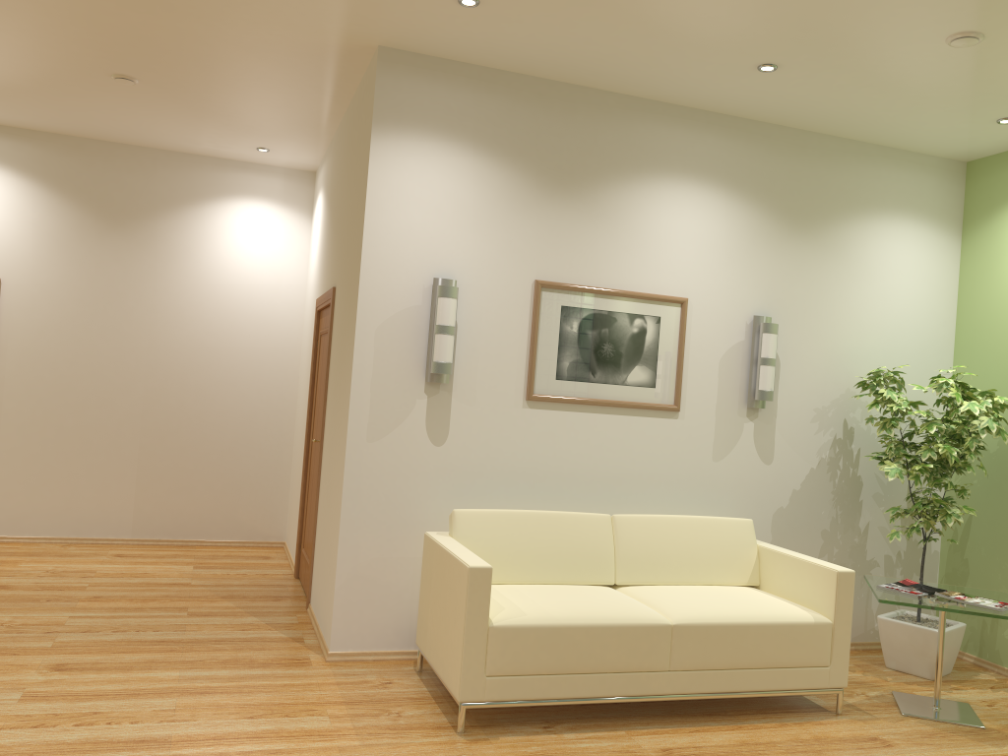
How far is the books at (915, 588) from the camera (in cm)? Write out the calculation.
Edges: (879, 586), (943, 592)
True size ≈ 34.8 cm
Size in pixels = √((943 − 879)² + (592 − 586)²) = 64 px
Focal length ≈ 870 px
Distance = focal length × true size / size in pixels = 870 × 34.8 / 64 = 473.1 cm
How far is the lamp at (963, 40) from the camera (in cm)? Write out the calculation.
Edges: (946, 40), (984, 36)
True size ≈ 17.9 cm
Size in pixels = √((984 − 946)² + (40 − 36)²) = 38 px
Distance = focal length × true size / size in pixels = 870 × 17.9 / 38 = 409.8 cm
